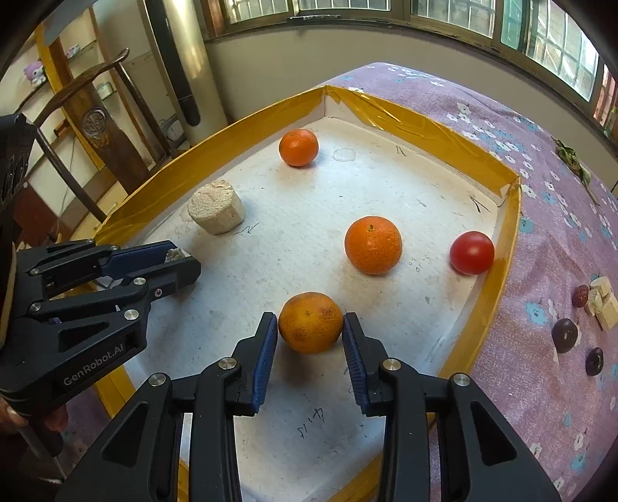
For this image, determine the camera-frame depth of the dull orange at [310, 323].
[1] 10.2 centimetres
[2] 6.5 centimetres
[1] 10.2 centimetres
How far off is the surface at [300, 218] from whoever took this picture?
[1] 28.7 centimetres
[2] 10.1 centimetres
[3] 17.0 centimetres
[3] 17.0 centimetres
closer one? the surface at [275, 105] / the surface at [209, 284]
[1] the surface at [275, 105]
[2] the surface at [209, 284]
[2] the surface at [209, 284]
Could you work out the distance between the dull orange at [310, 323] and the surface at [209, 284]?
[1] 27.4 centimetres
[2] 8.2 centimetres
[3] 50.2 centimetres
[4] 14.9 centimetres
[2] 8.2 centimetres
